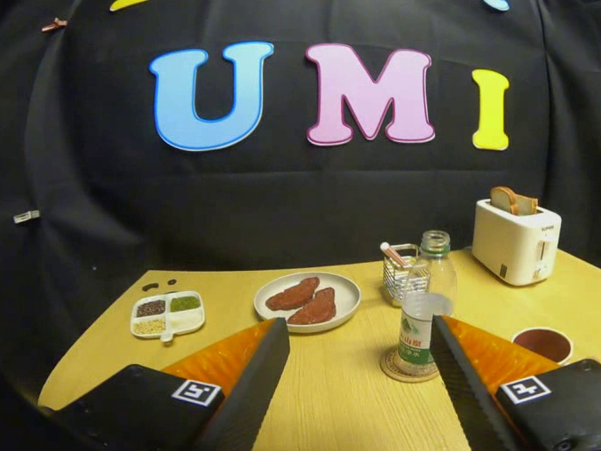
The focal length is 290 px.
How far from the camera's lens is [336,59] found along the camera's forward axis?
0.62m

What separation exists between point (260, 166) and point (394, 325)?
49.0cm

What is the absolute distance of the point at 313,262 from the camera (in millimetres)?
755

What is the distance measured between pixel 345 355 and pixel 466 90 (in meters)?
0.86

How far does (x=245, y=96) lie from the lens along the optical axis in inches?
24.64

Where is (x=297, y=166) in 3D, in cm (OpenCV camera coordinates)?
(-0.9, -16.0, 68.4)

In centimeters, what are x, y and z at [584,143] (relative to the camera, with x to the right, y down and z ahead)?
(103.1, -33.8, 64.6)

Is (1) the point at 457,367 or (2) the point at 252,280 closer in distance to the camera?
(1) the point at 457,367

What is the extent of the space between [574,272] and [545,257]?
0.13 m

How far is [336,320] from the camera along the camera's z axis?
431 mm

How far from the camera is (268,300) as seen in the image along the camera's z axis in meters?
0.54

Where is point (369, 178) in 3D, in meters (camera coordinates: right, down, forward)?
(0.172, -0.137, 0.709)

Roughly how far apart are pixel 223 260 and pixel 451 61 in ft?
3.03

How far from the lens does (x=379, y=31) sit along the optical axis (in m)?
0.61

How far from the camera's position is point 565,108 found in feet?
2.24

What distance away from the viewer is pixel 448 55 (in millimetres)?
645

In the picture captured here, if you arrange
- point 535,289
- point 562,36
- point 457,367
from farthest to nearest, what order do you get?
1. point 562,36
2. point 535,289
3. point 457,367

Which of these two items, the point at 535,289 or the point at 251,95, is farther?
the point at 251,95

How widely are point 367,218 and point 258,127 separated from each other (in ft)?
1.25

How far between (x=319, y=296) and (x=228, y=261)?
306mm

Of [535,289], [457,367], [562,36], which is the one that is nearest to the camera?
[457,367]

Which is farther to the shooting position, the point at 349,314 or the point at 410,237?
the point at 410,237

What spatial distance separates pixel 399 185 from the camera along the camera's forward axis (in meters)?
0.72
